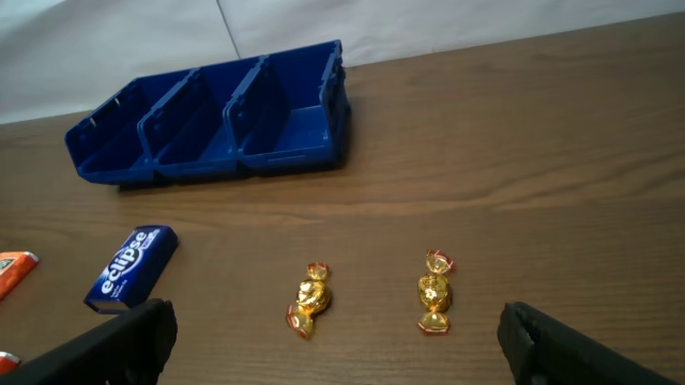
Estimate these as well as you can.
The depth of the blue box at (122, 288) is 27.1 cm.
Laterally, the orange pack at (17, 261) lies away from the gripper tips by 32.1 cm to the left.
The side offset from the fingertips to the blue box at (122, 288) works out to 17.2 cm to the left.
Lining my fingers up with the blue tray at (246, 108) takes a sideways move of 10.5 cm to the left.
